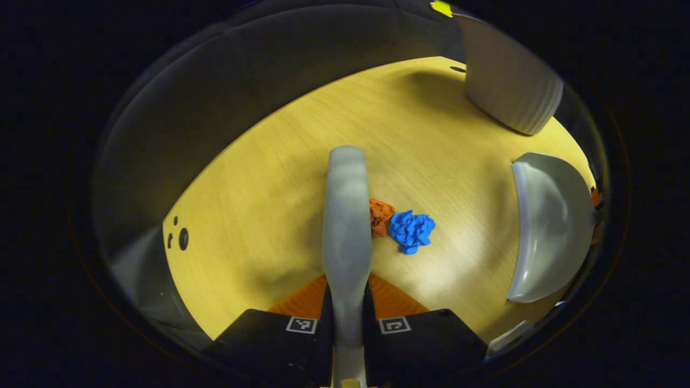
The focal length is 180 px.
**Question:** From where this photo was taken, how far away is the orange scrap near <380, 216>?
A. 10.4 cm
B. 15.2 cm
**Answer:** B

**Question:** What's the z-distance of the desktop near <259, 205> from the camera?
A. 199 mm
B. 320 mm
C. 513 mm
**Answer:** A

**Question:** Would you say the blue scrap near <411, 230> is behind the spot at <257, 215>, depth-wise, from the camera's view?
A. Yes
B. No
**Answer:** B

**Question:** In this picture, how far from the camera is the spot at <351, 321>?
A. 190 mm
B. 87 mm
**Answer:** B

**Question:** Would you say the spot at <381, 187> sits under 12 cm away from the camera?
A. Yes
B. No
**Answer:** B

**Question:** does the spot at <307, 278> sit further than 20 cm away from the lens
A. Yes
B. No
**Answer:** B

